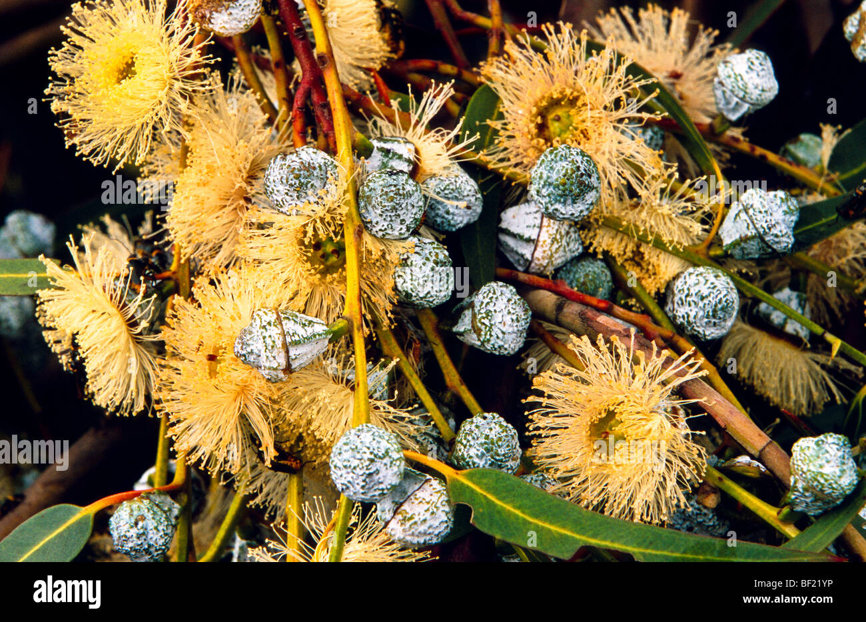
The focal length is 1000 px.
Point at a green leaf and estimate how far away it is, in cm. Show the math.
Location: (586, 526)
Endpoints: (451, 497), (828, 559)
Span in the image = sqrt((828 - 451)**2 + (559 - 497)**2) = 382 px
Actual span ~ 9.0 cm
Distance = focal length * actual span / span in the image = 1000 * 9.0 / 382 = 23.6 cm
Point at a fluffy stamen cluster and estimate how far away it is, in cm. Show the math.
Location: (617, 431)
Endpoints: (571, 340), (666, 519)
Span in the image = sqrt((666 - 571)**2 + (519 - 340)**2) = 203 px
Actual span ~ 5.3 cm
Distance = focal length * actual span / span in the image = 1000 * 5.3 / 203 = 26.1 cm
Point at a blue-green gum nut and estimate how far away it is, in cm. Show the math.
Location: (280, 342)
Endpoints: (234, 349), (331, 333)
Span in the image = sqrt((331 - 234)**2 + (349 - 333)**2) = 98 px
Actual span ~ 2.3 cm
Distance = focal length * actual span / span in the image = 1000 * 2.3 / 98 = 23.5 cm
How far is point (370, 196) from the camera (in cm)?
24.3
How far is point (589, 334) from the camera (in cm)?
26.5
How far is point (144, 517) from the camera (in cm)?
26.2
